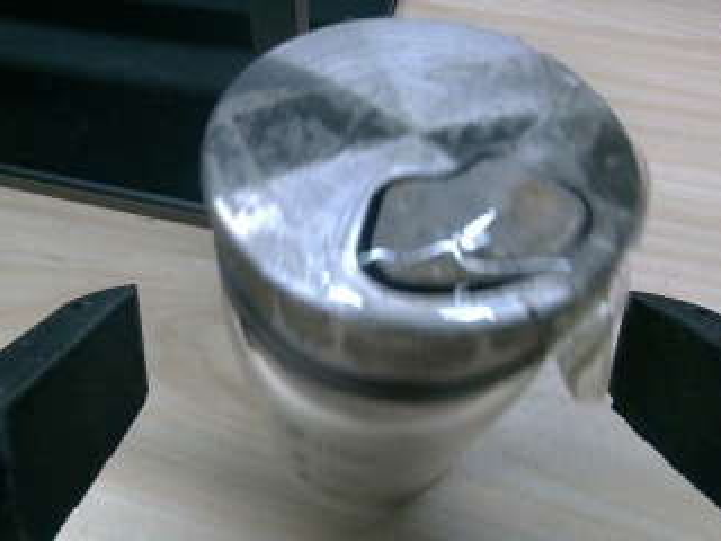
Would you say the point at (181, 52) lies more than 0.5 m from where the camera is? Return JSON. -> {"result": false}
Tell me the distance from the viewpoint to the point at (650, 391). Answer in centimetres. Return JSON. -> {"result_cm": 8.1}
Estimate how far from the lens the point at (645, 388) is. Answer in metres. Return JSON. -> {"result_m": 0.082}
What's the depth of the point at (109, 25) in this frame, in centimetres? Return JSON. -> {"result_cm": 22.7}
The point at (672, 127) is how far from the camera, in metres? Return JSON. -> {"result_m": 0.228}
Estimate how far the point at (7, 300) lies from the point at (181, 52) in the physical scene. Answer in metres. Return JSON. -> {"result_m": 0.129}
